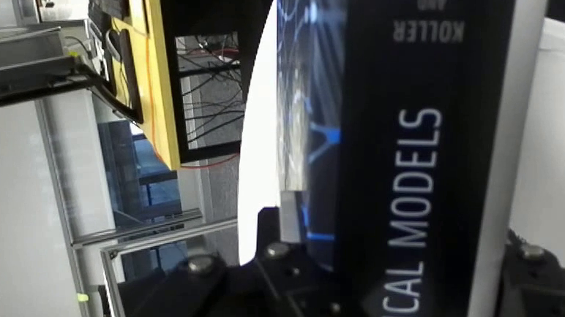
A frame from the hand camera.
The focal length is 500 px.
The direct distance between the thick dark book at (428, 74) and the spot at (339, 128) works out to 0.021 m.
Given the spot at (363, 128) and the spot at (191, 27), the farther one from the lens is the spot at (191, 27).
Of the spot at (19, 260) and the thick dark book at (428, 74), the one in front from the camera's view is the thick dark book at (428, 74).
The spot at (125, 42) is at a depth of 1.385 m.
